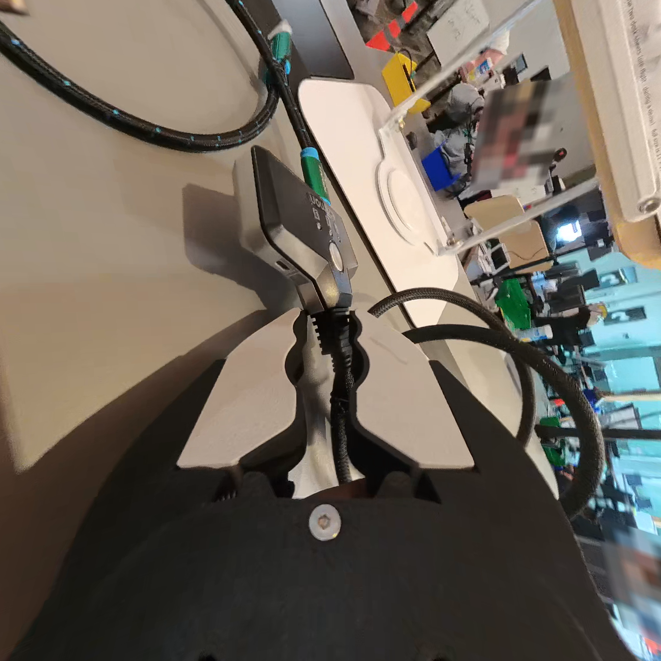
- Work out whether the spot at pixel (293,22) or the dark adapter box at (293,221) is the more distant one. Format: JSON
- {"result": "spot at pixel (293,22)"}
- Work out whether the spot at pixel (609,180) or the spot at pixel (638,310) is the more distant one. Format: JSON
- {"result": "spot at pixel (638,310)"}
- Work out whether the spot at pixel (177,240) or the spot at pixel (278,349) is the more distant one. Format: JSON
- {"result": "spot at pixel (177,240)"}
